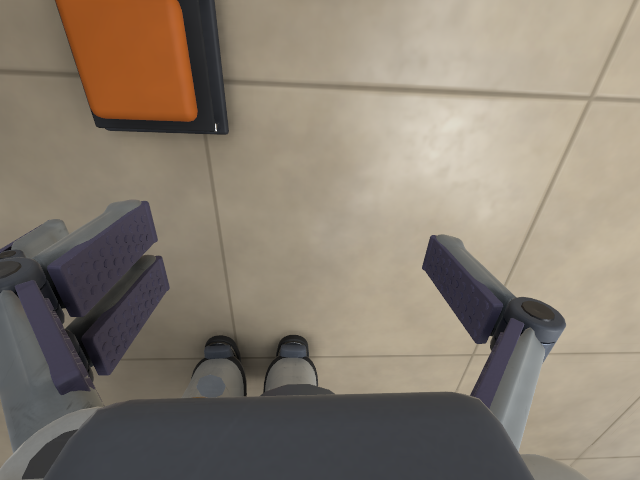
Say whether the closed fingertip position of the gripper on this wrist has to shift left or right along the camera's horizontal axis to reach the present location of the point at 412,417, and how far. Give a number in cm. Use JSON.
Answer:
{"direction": "right", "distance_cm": 1.7}

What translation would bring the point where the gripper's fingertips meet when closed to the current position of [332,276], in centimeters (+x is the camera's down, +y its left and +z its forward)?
(7.2, -3.6, 46.8)

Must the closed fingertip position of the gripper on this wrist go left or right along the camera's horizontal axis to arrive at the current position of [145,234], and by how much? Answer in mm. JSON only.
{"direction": "left", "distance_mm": 60}

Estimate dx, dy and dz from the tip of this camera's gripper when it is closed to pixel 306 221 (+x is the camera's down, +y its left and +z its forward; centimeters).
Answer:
(-3.8, 1.5, 40.1)

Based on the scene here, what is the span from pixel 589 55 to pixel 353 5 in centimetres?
35.3

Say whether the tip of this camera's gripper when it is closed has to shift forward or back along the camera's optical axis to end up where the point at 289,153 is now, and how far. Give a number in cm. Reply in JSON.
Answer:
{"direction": "forward", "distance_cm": 33.8}

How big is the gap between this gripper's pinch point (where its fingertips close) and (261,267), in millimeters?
463

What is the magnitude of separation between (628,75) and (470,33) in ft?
0.863

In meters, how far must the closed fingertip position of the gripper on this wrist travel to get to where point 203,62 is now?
0.349

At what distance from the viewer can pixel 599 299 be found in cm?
67.1

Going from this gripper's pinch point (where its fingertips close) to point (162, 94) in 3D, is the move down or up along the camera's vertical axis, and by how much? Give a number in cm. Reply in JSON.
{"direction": "up", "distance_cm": 18.1}

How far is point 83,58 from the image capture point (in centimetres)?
32.9

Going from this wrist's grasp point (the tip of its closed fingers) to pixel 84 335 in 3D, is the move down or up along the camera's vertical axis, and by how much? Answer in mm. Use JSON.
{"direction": "down", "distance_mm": 25}

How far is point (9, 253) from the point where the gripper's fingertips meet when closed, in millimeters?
186

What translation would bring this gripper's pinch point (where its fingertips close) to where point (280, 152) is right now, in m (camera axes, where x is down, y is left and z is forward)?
(-0.146, 0.054, 0.336)

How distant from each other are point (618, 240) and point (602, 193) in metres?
0.135

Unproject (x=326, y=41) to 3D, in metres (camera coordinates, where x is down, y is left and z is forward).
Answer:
(-0.273, -0.009, 0.397)

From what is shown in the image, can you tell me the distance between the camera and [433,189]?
51.4 cm

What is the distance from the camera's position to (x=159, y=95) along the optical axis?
13.84 inches

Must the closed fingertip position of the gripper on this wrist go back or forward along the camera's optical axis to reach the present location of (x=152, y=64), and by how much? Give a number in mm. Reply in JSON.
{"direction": "forward", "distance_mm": 203}
